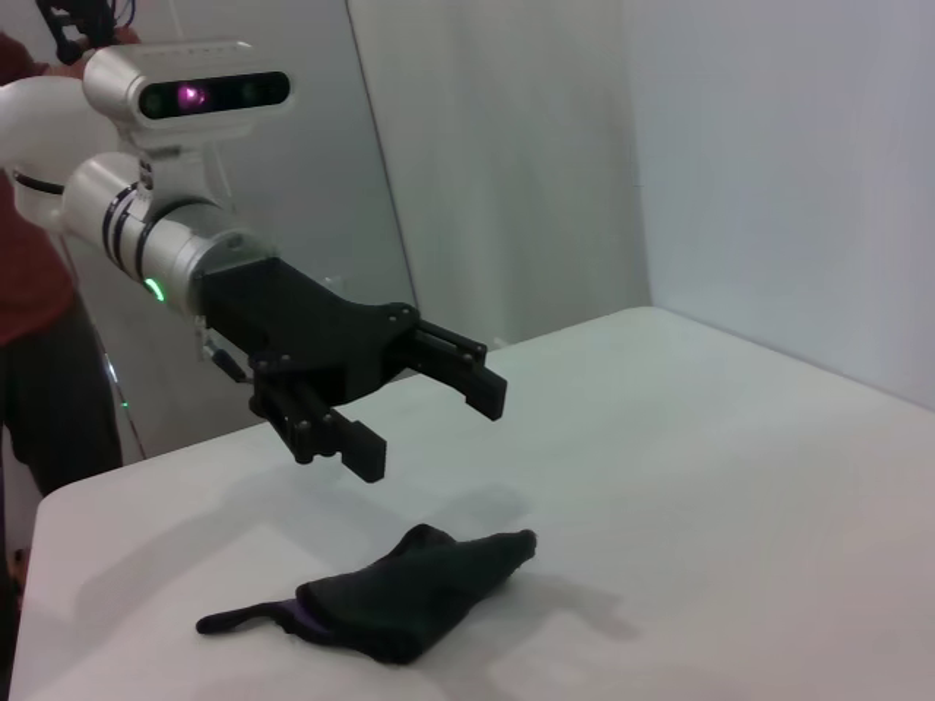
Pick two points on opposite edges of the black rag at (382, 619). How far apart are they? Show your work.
True span ≈ 5.7 cm
Edge pixels: (360, 569), (401, 663)
Span in pixels = √((401 − 360)² + (663 − 569)²) = 103 px
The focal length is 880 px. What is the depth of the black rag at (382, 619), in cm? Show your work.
Depth = focal length × true span ÷ span in pixels = 880 × 5.7 ÷ 103 = 48.7 cm
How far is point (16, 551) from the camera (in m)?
1.91
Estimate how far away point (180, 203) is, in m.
0.44
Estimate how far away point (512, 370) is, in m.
0.78
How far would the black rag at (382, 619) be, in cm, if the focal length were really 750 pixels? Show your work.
Depth = focal length × true span ÷ span in pixels = 750 × 5.7 ÷ 103 = 41.5 cm
